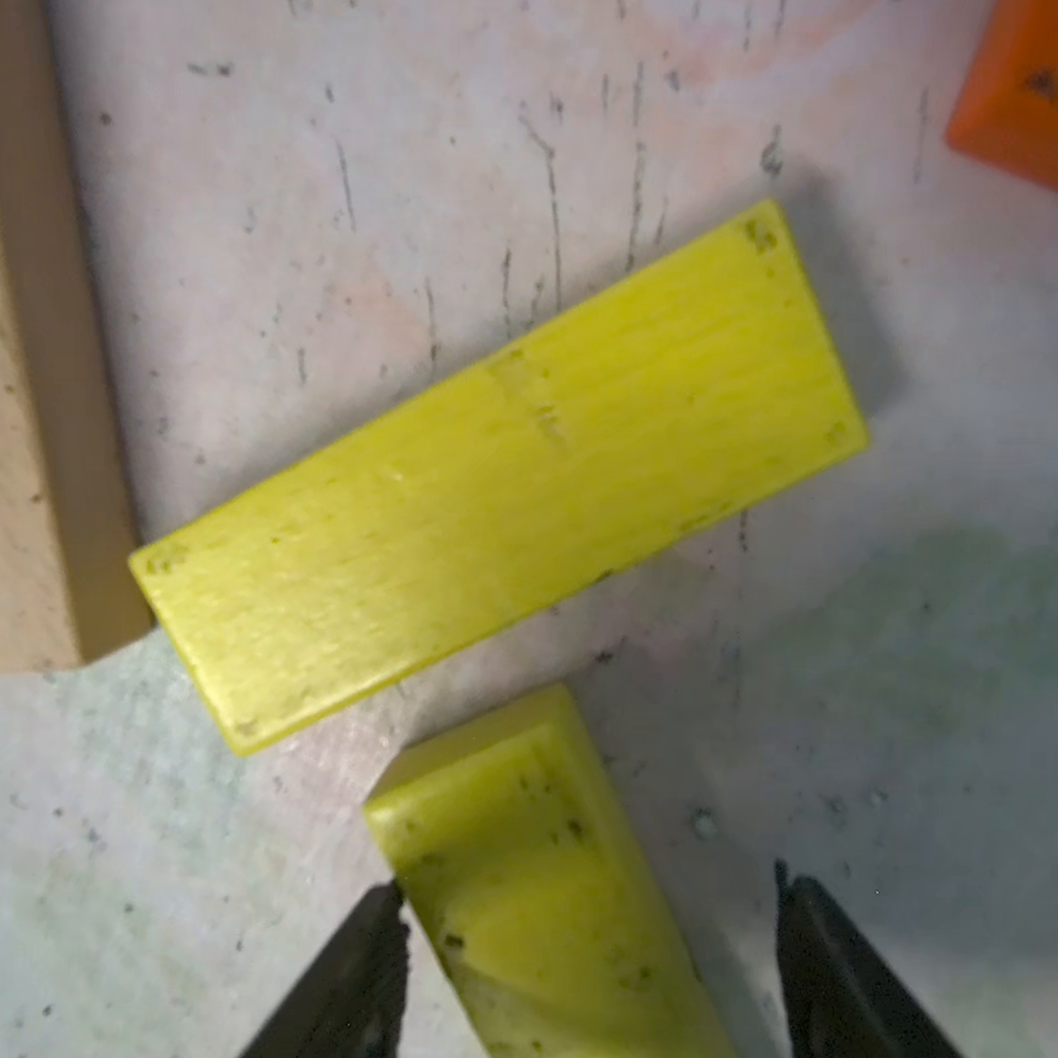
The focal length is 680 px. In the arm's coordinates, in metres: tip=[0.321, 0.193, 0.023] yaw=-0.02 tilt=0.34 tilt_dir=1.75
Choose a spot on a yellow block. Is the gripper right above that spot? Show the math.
Yellow block: pixel (522, 840)
Where the gripper would land: (580, 912)
Gap right in the image ≈ -0.007 m
Gap up in the image ≈ 0.015 m
Image right, in the arm's axes = (cos(yaw), sin(yaw)) = (cos(-0.02), sin(-0.02)) = (1.000, -0.020)
Image up, in the arm's axes = (-sin(yaw), cos(yaw)) = (0.020, 1.000)
Move = gap right * image right + gap up * image up = -0.007 * (1.000, -0.020) + 0.015 * (0.020, 1.000) = (-0.007, 0.015) m
Goal = tip + move = (0.321, 0.193) + (-0.007, 0.015) = (0.314, 0.208) m
Distance to move = sqrt((-0.007)^2 + 0.015^2) = 0.017 m
Lined up (within 0.02 m)? 0.017 < 0.02, so yes
